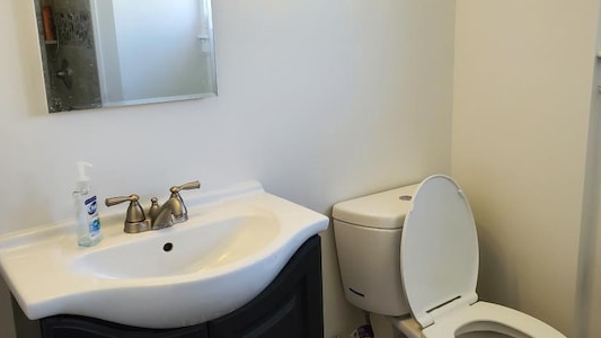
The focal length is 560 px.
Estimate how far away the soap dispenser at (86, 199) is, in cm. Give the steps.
Edges: (81, 161), (89, 246)
True size ≈ 19.4 cm
Apparent size = sqrt((89 - 81)^2 + (246 - 161)^2) = 85 px
Depth = focal length * true size / apparent size = 560 * 19.4 / 85 = 127.8 cm
